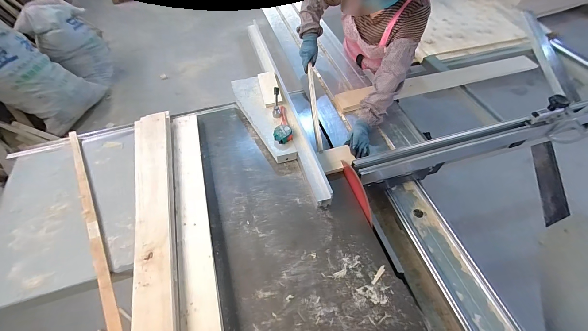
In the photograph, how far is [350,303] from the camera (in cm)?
67.1

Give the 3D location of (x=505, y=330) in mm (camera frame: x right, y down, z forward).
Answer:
(573, 447, 711)

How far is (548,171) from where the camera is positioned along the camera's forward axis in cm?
154.0

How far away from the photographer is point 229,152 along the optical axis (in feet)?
3.17

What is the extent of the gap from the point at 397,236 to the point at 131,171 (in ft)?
3.14

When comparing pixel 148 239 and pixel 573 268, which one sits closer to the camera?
pixel 148 239

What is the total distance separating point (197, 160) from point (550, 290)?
1.78m

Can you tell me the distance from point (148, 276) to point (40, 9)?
1845 mm

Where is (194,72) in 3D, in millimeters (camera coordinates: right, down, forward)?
(-893, -833, 2360)

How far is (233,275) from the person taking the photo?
709mm

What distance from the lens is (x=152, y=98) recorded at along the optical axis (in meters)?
2.14

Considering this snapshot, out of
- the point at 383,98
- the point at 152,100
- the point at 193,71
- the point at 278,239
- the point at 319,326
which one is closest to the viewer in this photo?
the point at 319,326

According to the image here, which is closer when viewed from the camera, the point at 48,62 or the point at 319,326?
the point at 319,326

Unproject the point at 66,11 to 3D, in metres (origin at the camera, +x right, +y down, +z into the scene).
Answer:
(-1.395, -0.947, 1.613)

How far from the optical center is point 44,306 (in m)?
1.15

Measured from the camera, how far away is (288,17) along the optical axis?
1.51 m

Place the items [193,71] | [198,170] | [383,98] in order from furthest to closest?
[193,71]
[383,98]
[198,170]

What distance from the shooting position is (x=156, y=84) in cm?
219.0

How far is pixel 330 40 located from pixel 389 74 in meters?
0.56

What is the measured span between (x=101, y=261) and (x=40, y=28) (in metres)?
1.67

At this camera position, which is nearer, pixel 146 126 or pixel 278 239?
pixel 278 239

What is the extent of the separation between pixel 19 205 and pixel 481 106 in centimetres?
176.1

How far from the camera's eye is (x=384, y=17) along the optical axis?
96.3cm
